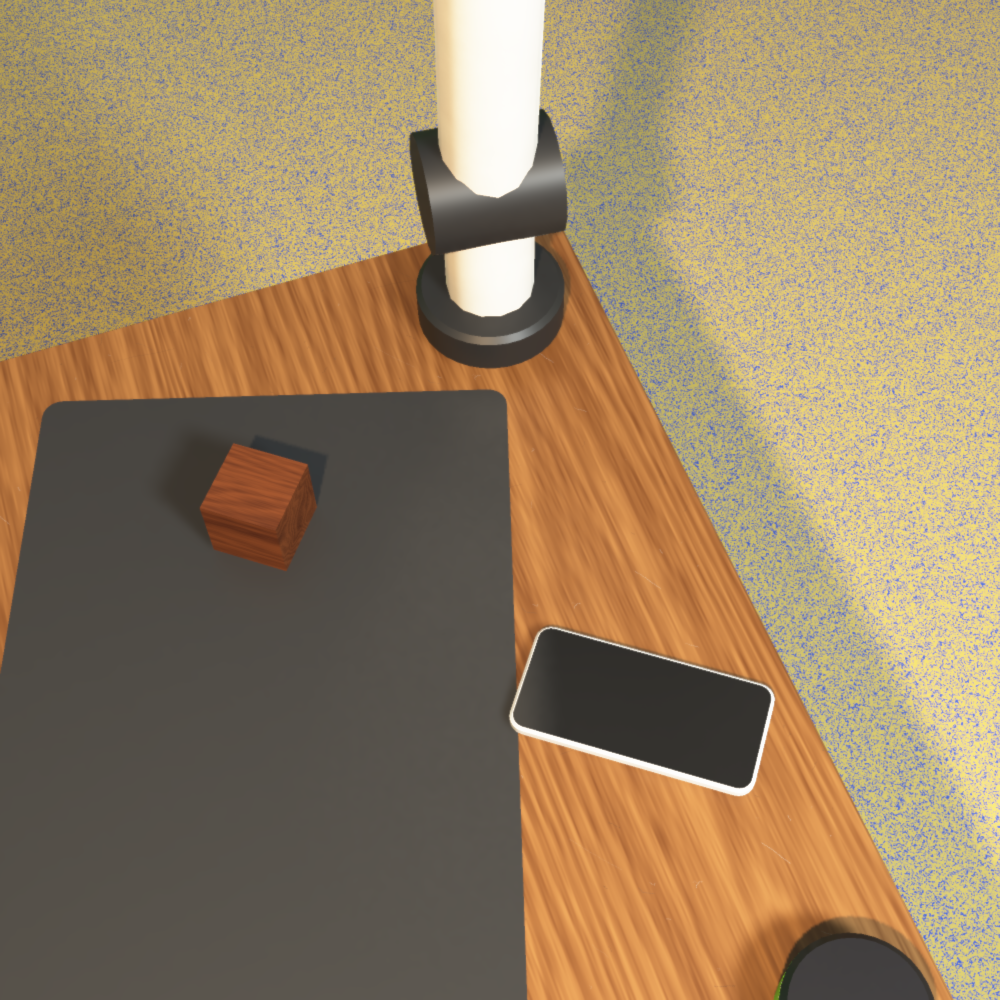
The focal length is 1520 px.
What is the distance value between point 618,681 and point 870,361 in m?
1.279

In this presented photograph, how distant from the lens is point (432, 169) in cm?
95.8

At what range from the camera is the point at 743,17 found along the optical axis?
97.74 inches

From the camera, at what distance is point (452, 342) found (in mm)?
1072

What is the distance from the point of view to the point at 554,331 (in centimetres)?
109.2

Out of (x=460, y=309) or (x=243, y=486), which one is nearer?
(x=243, y=486)

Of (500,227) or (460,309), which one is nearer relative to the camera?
(500,227)

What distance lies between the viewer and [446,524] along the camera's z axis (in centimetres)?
102.1

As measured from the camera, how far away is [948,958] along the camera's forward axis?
5.501ft

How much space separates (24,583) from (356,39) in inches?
65.83

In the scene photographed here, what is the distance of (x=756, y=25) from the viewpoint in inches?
97.33

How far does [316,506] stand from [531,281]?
0.722ft

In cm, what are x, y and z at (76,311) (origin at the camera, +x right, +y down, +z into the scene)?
(-60.5, -26.9, 217.4)

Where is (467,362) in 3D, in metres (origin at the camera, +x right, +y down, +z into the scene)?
(-0.023, -0.098, 1.084)

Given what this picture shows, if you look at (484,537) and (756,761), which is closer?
(756,761)

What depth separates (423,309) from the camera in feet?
3.539

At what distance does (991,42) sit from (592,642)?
6.057ft

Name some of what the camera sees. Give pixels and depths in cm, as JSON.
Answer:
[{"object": "block", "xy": [259, 506], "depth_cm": 96.8}]
